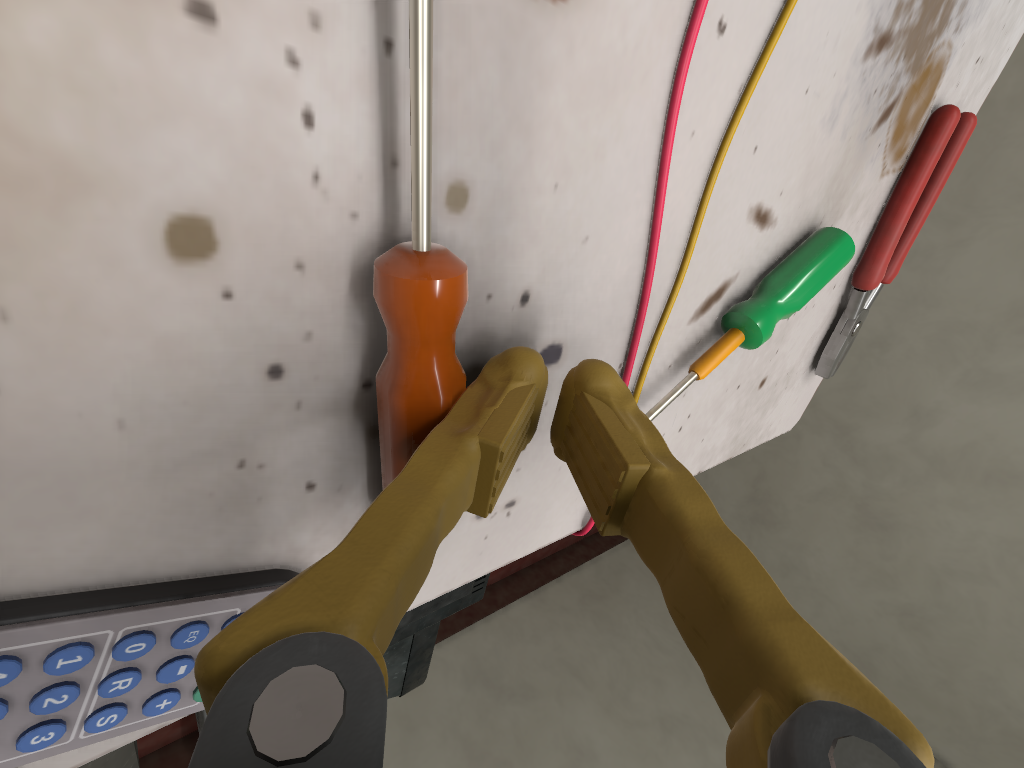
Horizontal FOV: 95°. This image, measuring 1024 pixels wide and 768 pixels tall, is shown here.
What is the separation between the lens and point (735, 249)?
0.639ft

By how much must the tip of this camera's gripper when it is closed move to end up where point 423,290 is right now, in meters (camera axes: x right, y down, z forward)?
(-0.028, -0.021, -0.045)

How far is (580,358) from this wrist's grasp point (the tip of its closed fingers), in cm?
3.4

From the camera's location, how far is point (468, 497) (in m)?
0.100

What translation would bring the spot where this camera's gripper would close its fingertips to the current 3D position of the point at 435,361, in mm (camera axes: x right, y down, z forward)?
(-27, -8, -33)

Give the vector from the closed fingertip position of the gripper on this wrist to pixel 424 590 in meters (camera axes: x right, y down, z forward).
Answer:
(-0.043, 0.072, 0.037)

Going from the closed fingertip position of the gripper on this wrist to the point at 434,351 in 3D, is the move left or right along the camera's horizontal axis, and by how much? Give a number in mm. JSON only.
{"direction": "left", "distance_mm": 27}

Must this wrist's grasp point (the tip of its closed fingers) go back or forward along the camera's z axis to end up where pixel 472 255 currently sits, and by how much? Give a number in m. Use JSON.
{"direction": "back", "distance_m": 0.020}

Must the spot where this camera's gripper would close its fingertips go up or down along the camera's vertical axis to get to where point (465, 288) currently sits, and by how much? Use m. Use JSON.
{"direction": "up", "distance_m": 0.023}

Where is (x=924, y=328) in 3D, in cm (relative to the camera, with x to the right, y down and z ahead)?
(132.2, -17.8, 150.8)

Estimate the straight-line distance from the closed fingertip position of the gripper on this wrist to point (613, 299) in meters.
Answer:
0.046

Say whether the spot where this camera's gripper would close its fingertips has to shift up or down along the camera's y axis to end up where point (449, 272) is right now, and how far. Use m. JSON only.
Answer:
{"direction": "up", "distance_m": 0.025}

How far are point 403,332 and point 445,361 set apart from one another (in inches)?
0.47

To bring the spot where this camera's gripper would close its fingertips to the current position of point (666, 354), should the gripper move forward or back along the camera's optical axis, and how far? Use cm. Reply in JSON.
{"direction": "forward", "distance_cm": 6.6}

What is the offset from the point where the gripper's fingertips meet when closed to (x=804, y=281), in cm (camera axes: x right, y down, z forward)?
(12.1, -5.0, 7.7)

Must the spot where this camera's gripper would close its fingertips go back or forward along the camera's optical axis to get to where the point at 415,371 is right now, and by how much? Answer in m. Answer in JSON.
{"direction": "back", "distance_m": 0.034}

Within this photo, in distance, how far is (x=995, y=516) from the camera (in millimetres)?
1434

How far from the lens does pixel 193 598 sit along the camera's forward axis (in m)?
0.105

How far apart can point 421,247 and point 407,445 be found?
0.147 ft
